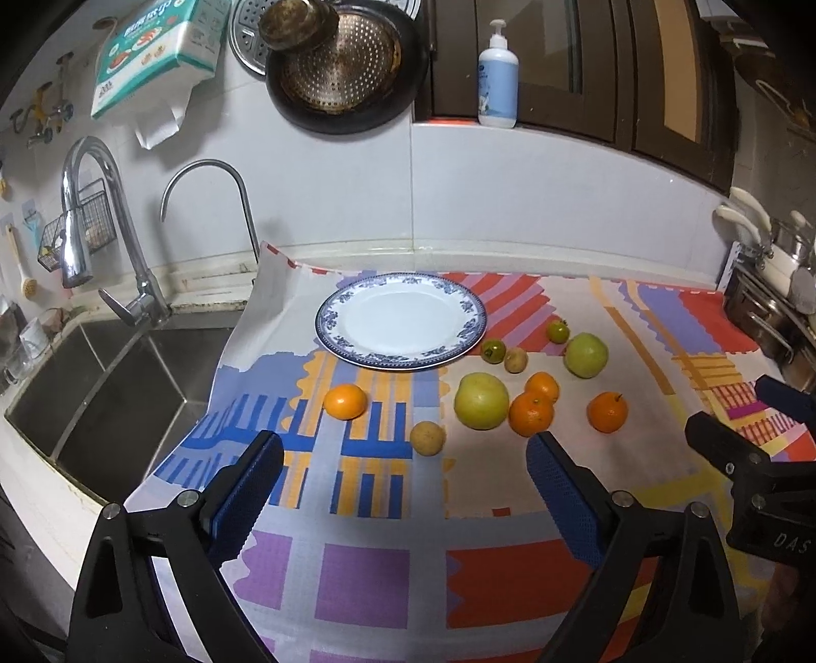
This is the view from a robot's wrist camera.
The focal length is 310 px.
Input: I need the width of the large yellow-green fruit at 483,399. [cm]
Output: To fit around the large yellow-green fruit at 483,399, the fingers should spread 4.8 centimeters.
